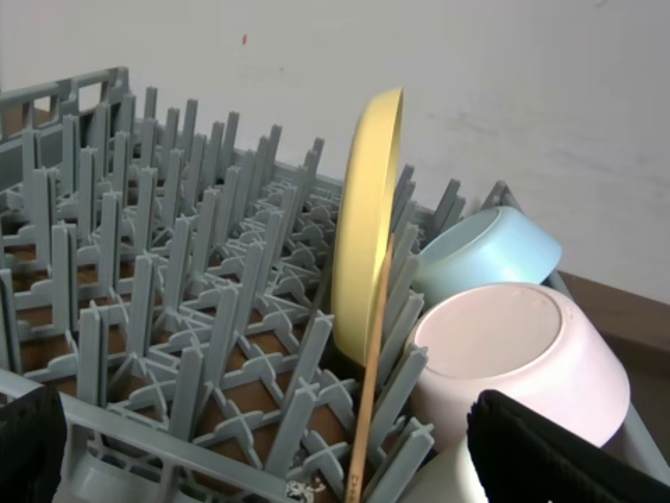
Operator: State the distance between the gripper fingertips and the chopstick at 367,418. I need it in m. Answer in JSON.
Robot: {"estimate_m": 0.186}
